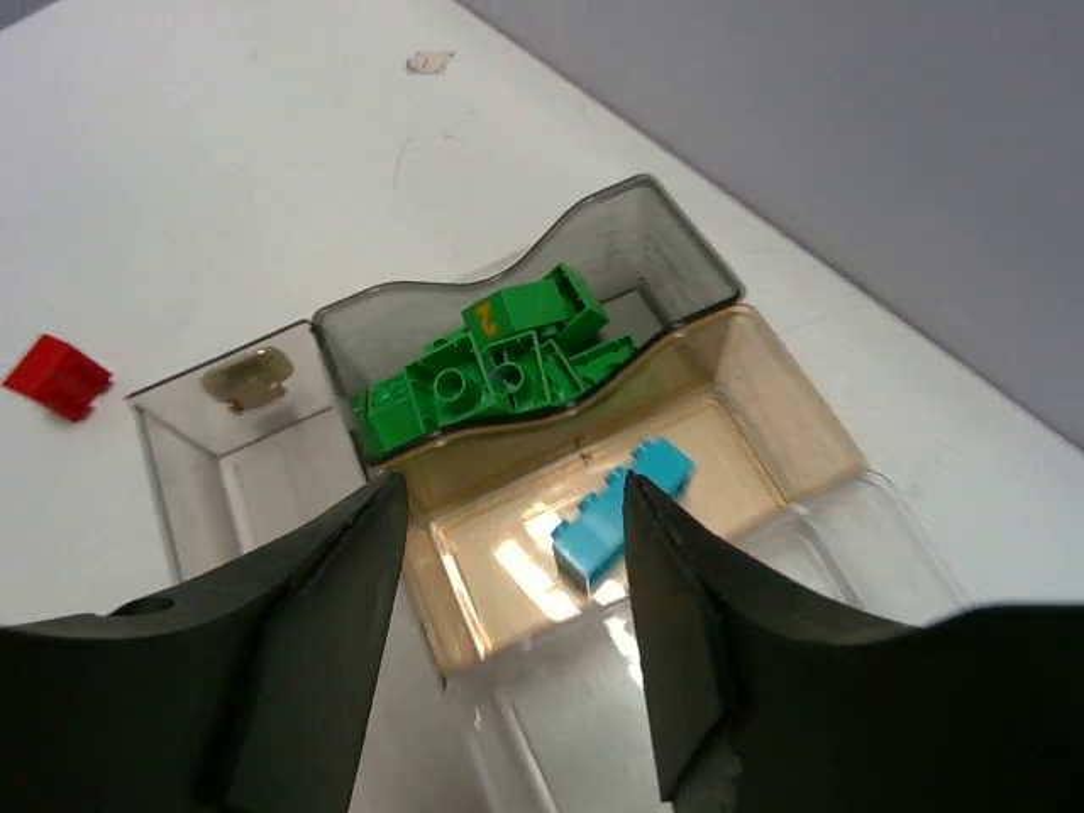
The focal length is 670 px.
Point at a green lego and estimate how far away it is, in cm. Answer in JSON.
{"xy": [532, 305], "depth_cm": 28.3}
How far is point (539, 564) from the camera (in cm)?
28.8
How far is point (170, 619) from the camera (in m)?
0.070
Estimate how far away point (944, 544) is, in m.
0.279
